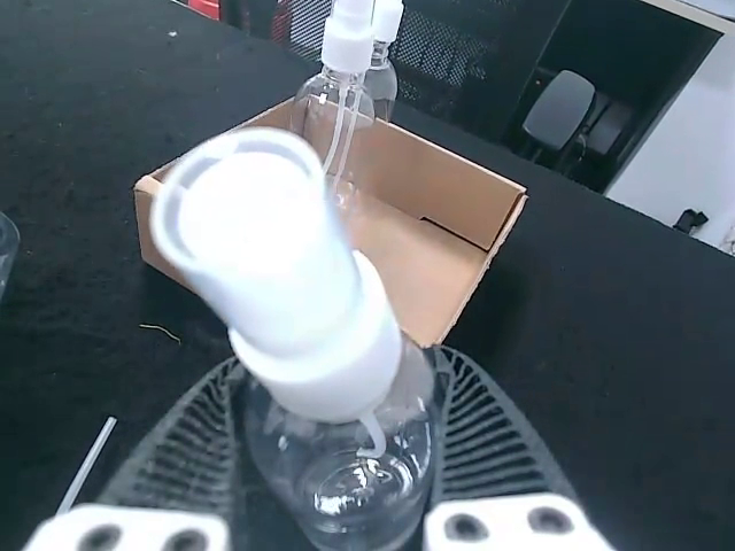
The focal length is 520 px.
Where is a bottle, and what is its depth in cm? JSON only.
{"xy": [333, 109], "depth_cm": 25.6}
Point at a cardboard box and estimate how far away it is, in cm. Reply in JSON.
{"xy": [434, 217], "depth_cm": 33.5}
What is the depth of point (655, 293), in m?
0.331
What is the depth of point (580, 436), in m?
0.247
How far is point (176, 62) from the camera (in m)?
0.401
